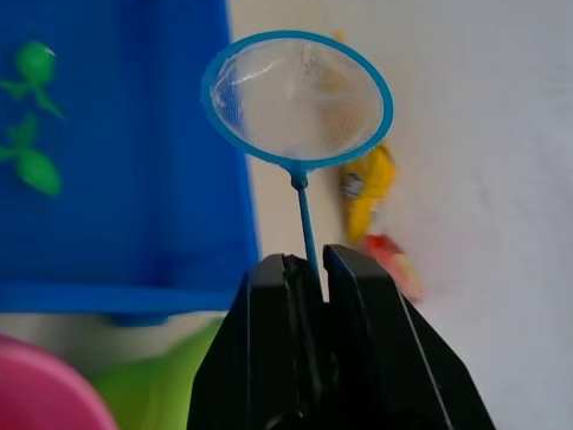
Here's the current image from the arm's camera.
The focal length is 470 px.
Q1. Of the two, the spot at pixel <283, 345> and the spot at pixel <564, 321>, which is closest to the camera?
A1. the spot at pixel <283, 345>

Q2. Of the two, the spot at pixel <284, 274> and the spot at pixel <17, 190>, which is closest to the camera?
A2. the spot at pixel <284, 274>

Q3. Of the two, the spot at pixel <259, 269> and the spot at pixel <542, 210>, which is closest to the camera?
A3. the spot at pixel <259, 269>

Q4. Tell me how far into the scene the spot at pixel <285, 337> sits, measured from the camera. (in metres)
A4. 0.064 meters

